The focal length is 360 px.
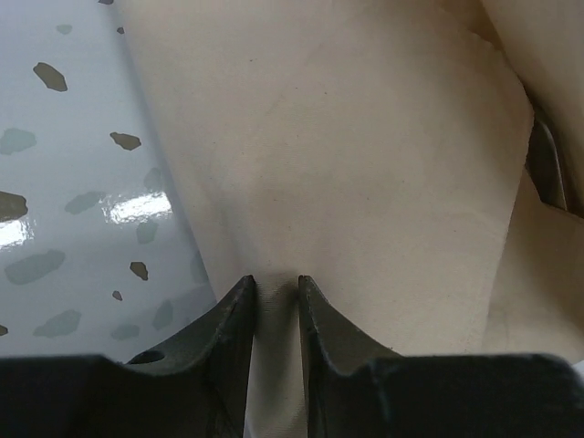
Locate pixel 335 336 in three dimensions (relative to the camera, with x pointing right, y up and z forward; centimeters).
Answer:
(0.9, -2.7, 8.5)

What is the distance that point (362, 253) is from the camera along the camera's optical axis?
0.17m

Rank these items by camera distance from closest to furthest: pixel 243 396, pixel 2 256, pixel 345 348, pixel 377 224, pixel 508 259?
pixel 345 348 < pixel 243 396 < pixel 2 256 < pixel 377 224 < pixel 508 259

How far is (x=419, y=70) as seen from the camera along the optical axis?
0.691 ft

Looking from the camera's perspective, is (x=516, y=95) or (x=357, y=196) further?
(x=516, y=95)

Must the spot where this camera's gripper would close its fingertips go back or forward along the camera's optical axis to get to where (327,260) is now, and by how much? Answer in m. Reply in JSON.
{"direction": "forward", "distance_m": 0.020}

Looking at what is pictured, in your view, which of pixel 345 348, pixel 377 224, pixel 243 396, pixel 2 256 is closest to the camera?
pixel 345 348

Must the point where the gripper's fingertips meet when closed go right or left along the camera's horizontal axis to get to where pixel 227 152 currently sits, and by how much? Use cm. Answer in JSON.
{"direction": "left", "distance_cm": 2.4}

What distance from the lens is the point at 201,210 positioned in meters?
0.16

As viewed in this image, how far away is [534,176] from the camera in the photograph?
0.783 ft

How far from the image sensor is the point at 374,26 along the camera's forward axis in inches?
7.94

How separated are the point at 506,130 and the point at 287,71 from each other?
0.14 meters

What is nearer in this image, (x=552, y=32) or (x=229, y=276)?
(x=229, y=276)

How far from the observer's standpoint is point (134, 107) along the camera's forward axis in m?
0.17

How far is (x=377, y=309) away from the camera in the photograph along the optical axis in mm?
172

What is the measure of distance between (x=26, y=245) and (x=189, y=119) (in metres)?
0.09

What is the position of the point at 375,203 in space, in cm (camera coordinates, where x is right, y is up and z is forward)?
(4.0, 1.0, 18.4)

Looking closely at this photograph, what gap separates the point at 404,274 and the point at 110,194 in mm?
145

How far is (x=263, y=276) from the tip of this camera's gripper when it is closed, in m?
0.009

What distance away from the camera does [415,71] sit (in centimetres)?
21.0

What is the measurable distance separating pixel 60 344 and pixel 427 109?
0.717 ft

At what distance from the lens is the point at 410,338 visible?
0.17 meters

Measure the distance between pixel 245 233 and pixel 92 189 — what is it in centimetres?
7.0

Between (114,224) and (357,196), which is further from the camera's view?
(357,196)

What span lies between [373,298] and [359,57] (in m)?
0.13

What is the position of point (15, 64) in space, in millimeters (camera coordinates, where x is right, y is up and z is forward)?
(-116, 65, 145)

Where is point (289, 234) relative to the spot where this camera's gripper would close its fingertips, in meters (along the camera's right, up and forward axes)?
(0.004, 0.018, 0.014)
